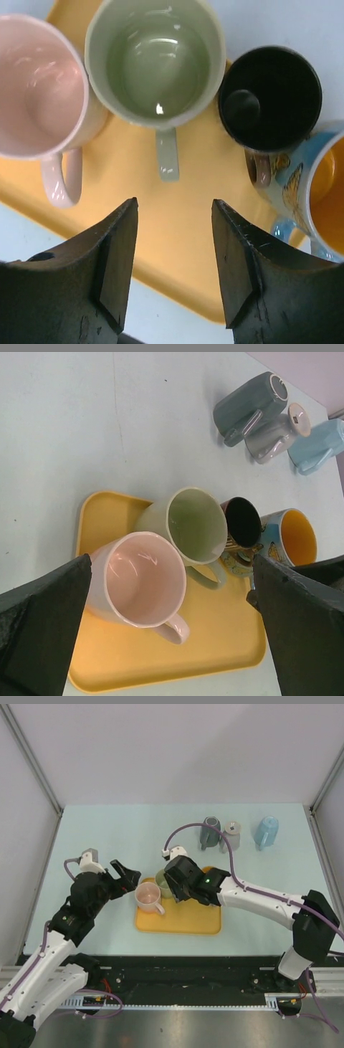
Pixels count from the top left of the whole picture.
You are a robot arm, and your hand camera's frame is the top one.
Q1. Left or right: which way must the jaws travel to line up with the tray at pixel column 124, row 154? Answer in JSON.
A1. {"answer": "left"}

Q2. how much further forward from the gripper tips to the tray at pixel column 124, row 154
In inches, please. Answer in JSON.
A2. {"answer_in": 4.0}

